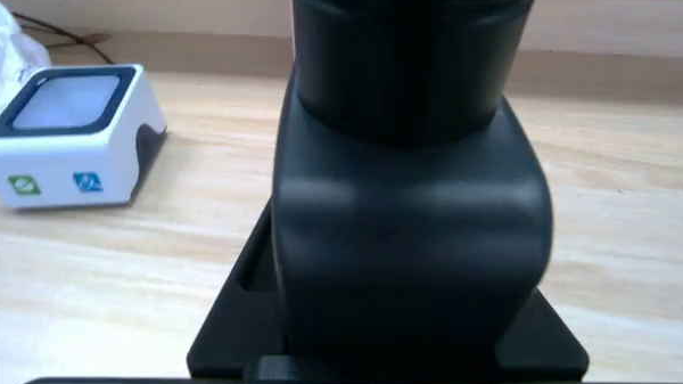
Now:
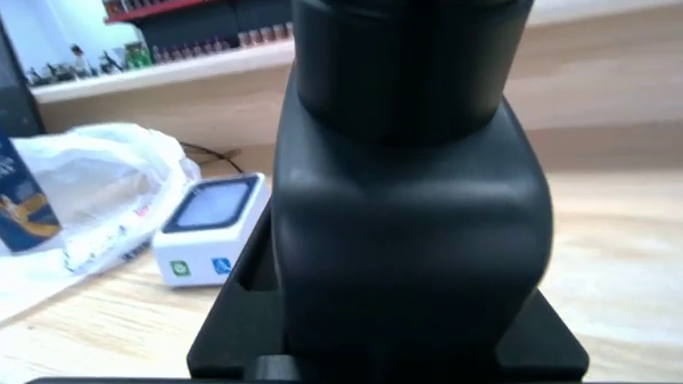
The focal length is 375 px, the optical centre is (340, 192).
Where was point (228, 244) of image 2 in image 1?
[96, 155]
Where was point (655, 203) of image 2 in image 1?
[553, 131]
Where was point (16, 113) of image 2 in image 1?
out of view
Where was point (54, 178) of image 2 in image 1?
out of view
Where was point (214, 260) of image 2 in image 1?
[77, 175]
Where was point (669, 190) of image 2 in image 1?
[565, 120]
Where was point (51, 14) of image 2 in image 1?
out of view
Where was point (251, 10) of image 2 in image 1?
out of view
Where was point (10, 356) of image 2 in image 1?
out of view
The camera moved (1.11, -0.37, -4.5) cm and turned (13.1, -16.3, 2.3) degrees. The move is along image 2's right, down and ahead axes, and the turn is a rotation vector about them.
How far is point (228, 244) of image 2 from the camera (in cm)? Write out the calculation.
Same point in image 1: (96, 155)
Lens distortion: small
Corrected for the turn = (96, 155) rotated by (-13.1, 16.3, -2.3) degrees = (227, 248)
Shift in y = 248 − 244 = 4 px, too small to triangulate
Depth ≈ 33.1 cm
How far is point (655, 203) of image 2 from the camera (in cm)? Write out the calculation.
Same point in image 1: (553, 131)
Lens distortion: small
Corrected for the turn = (553, 131) rotated by (-13.1, 16.3, -2.3) degrees = (720, 201)
Shift in x = 720 − 655 = 65 px
Pixels from centre = 720 − 340 = 380 px
Depth = (focal length × move right − pixels from centre × move ahead) ÷ shift = (375 × 1.11 − 380 × (-4.5)) ÷ 65 = (416.25 − (-1710)) ÷ 65 = 2126.25 ÷ 65 = 32.7 cm
